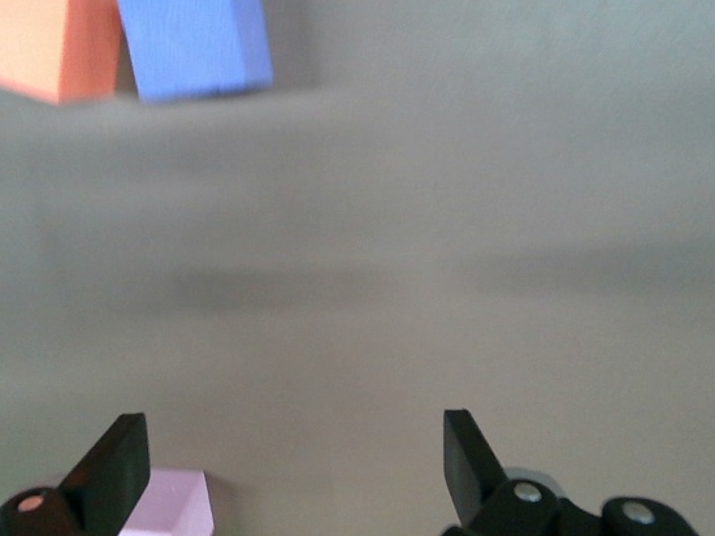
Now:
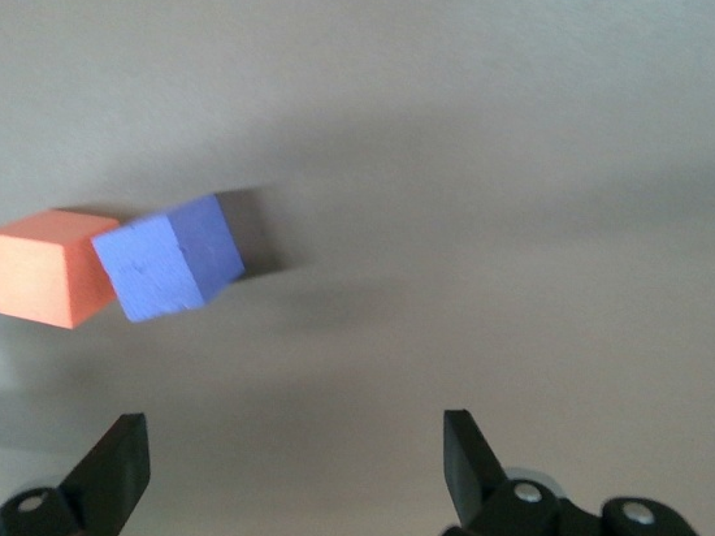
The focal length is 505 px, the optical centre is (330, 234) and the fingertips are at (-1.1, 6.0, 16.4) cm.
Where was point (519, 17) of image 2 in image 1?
out of view
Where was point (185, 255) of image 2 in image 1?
[235, 12]
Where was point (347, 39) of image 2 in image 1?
out of view
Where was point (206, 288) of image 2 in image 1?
[248, 64]
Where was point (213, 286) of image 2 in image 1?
[253, 71]
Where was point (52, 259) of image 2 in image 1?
out of view
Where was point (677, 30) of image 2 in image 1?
out of view
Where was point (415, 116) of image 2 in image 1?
out of view
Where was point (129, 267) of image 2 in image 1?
[157, 19]
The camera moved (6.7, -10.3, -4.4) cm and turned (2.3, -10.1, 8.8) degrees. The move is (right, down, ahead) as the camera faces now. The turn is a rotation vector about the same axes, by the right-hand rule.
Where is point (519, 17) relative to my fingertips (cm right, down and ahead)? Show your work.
Match in image 1: out of view, so can't triangulate
Depth by eye ≈ 26.7 cm
Right of the camera ≈ 10.1 cm
Down from the camera ≈ -11.6 cm
Offset = (right, down, depth) − fingertips = (10.1, -11.6, 26.7) − (-1.1, 6.0, 16.4) = (11.2, -17.6, 10.3) cm
Between the fingers? no
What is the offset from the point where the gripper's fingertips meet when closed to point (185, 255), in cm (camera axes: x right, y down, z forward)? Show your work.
Match in image 1: (235, 12)
Lens distortion: small
Without the rotation = (235, 12) rotated by (-2.3, 10.1, -8.8) degrees = (296, 50)
Shift in y = 50 − 255 = -205 px
Pixels from centre = 50 − 234 = -184 px
Depth = (focal length × move down − pixels from centre × move ahead) ÷ shift = (505 × (-10.3) − (-184) × (-4.4)) ÷ (-205) = (-5201.5 − 809.6) ÷ (-205) = -6011.1 ÷ (-205) = 29.3 cm
Right of the camera = (x − centre x) × depth ÷ focal length = (185 − 330) × 29.3 ÷ 505 = -8.4 cm
Down from the camera = (y − centre y) × depth ÷ focal length = (255 − 234) × 29.3 ÷ 505 = 1.2 cm
Offset = (right, down, depth) − fingertips = (-8.4, 1.2, 29.3) − (-1.1, 6.0, 16.4) = (-7.3, -4.8, 12.9) cm
Between the fingers? no
